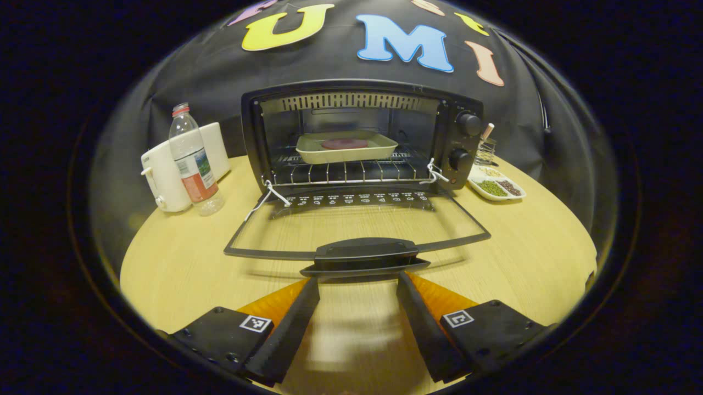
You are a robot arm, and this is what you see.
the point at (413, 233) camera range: 21 centimeters
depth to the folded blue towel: not in frame
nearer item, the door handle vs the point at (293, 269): the door handle
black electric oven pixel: (467, 137)
